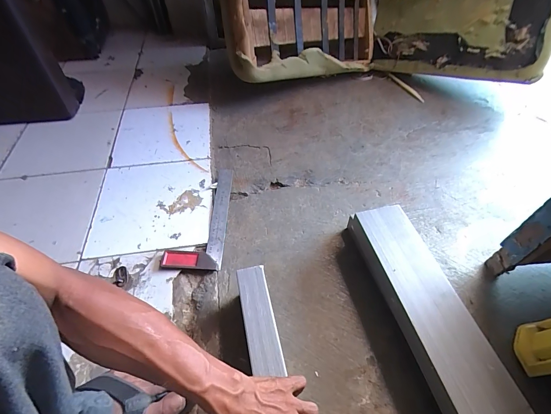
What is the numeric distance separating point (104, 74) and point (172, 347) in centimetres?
114.3

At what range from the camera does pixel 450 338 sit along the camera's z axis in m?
0.462

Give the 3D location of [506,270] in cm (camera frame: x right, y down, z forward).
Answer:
(48.3, 13.2, 61.4)

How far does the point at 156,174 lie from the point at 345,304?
0.590m

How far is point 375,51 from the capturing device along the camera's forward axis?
1248mm

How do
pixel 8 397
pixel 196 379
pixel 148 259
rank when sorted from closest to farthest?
1. pixel 8 397
2. pixel 196 379
3. pixel 148 259

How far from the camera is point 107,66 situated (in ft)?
3.897

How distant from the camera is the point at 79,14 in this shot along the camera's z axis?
3.522 feet

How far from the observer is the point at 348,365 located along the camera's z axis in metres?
0.529

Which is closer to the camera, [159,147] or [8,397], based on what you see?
[8,397]

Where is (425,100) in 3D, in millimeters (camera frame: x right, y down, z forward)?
(566, -402, 1110)

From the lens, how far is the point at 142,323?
13.54 inches

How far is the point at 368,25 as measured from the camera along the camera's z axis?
49.06 inches

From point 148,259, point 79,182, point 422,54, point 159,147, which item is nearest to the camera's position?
point 148,259

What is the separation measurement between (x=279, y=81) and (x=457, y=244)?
0.747 m

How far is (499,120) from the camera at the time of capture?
39.94 inches

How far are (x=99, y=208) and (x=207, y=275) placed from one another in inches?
13.26

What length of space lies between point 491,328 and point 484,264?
0.475 ft

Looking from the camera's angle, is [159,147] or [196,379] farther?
[159,147]

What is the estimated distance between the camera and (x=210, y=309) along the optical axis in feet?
1.955

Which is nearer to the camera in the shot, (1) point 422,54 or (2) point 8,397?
(2) point 8,397

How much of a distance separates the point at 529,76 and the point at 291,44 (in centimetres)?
81.0

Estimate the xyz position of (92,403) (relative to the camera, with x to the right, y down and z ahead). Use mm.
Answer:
(-261, 279, 418)
